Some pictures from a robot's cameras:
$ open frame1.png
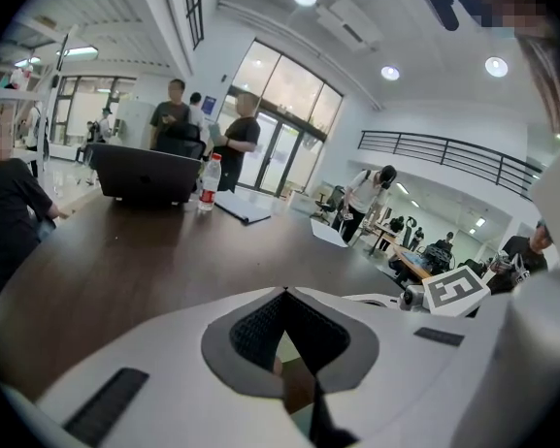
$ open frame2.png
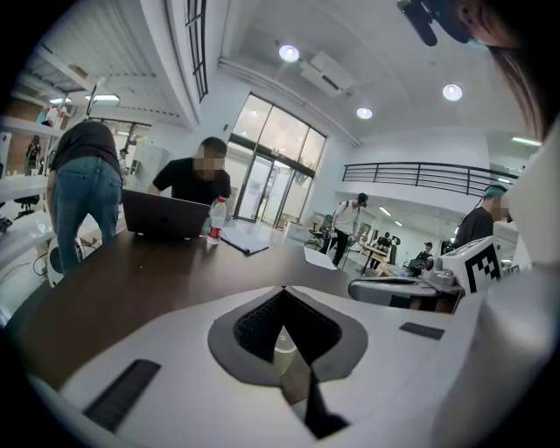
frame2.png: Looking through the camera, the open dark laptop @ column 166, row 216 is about 0.4 metres away.
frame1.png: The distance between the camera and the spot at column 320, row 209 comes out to 4.1 metres.
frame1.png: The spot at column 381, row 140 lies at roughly 3.6 metres from the camera.
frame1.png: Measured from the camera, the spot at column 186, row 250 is 0.3 metres away.
